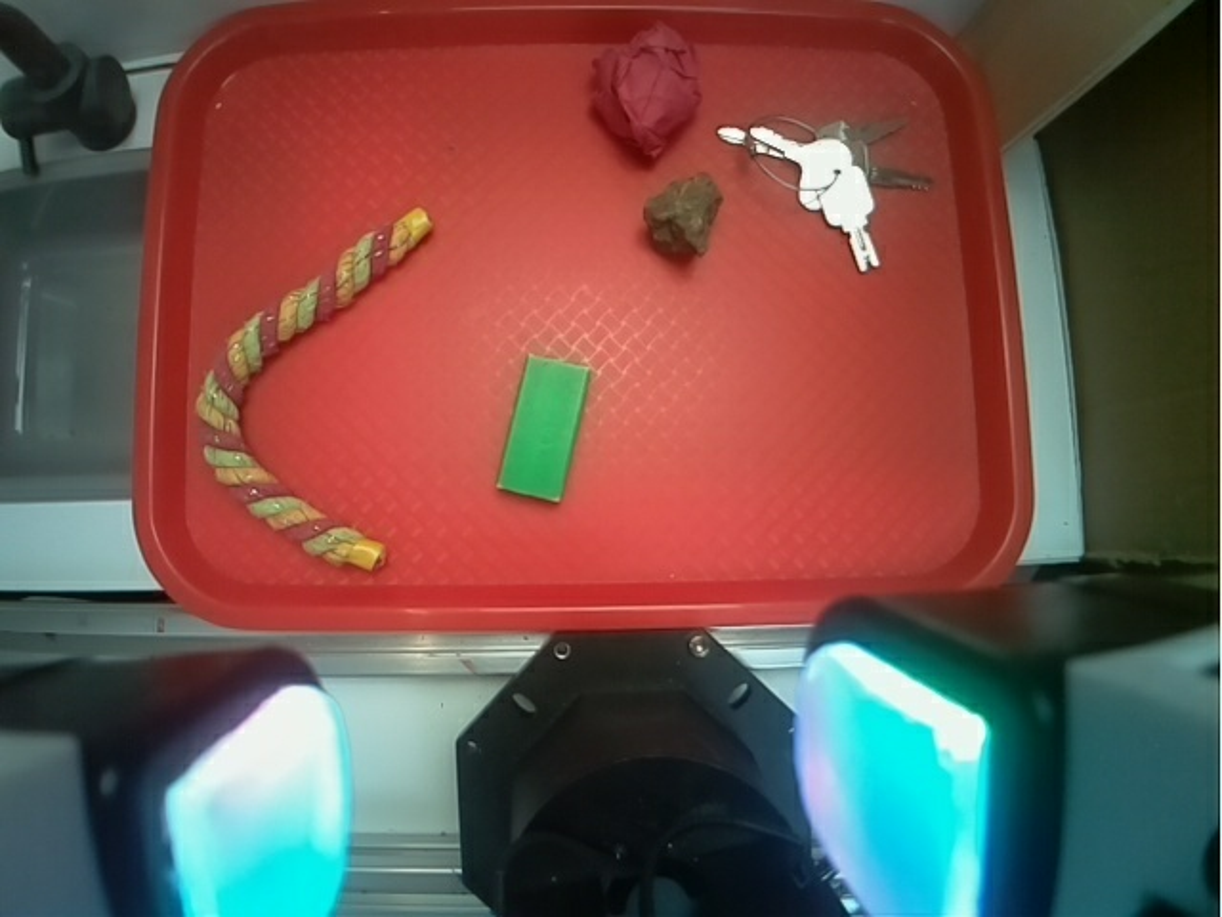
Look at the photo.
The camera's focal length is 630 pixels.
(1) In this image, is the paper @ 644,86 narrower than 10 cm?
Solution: Yes.
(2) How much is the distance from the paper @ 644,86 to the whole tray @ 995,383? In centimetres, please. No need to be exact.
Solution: Around 21 cm.
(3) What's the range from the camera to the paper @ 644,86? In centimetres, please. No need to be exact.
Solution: Around 27 cm.
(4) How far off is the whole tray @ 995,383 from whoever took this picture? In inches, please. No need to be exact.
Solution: Around 11 in.
